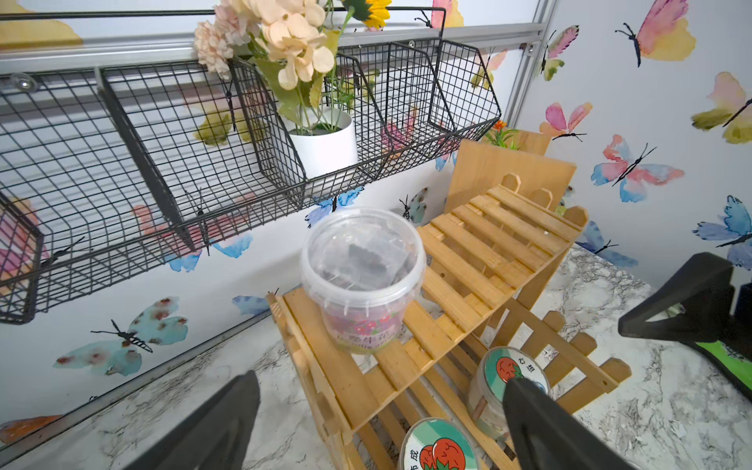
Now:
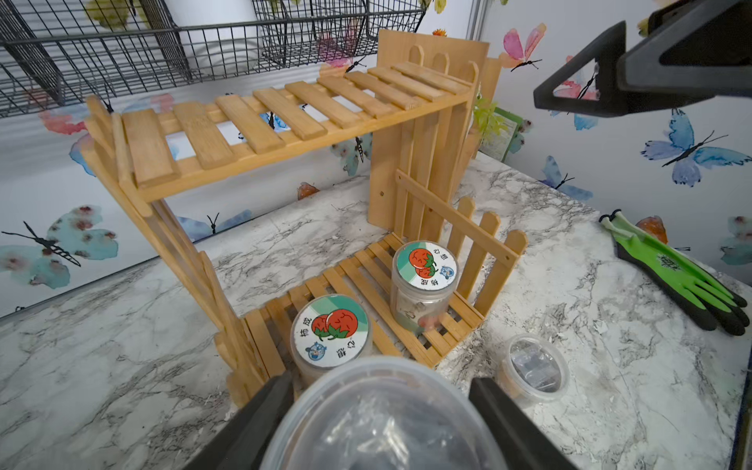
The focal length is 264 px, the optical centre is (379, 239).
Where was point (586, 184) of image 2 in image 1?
[631, 252]
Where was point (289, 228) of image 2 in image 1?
hidden
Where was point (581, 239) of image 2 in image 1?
hidden
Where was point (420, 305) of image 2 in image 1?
hidden
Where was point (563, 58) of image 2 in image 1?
[610, 136]
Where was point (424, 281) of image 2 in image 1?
hidden
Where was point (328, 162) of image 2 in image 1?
hidden
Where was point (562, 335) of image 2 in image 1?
[641, 439]
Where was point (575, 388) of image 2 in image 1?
out of view
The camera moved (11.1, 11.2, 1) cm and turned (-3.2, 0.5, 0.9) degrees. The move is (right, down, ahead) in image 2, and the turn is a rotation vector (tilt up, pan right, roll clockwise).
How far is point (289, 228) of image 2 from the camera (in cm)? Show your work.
Same point in image 1: hidden, so can't triangulate
Estimated depth ≈ 52.0 cm
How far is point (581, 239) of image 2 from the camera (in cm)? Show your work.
Same point in image 1: hidden, so can't triangulate
Estimated depth ≈ 52.8 cm
